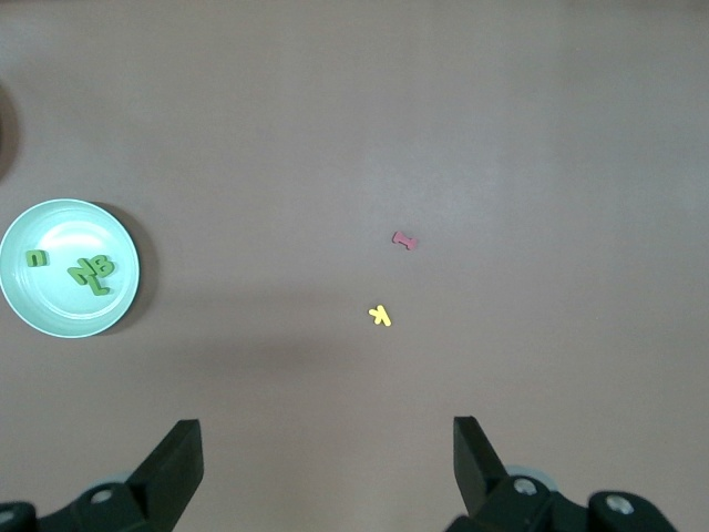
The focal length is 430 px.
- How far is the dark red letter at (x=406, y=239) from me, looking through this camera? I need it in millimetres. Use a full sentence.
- Relative to the camera, the dark red letter at (x=406, y=239) sits at a depth of 594mm.
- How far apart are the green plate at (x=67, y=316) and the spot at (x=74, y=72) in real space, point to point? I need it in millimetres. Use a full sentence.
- The vector from the green plate at (x=67, y=316) to the spot at (x=74, y=72) has a length of 331mm.
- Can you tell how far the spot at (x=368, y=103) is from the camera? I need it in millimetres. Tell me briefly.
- The spot at (x=368, y=103) is at a depth of 575mm.
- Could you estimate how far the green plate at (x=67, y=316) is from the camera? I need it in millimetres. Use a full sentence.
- From the lens, the green plate at (x=67, y=316) is about 590mm away.
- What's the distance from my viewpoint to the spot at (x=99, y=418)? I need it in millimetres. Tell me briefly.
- The spot at (x=99, y=418) appears at a camera distance of 613mm.
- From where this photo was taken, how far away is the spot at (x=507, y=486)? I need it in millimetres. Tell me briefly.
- The depth of the spot at (x=507, y=486) is 106mm.
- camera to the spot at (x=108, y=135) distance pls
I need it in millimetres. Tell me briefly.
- The depth of the spot at (x=108, y=135) is 577mm.
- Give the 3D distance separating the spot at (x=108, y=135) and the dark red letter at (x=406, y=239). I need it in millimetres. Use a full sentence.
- The spot at (x=108, y=135) and the dark red letter at (x=406, y=239) are 430mm apart.
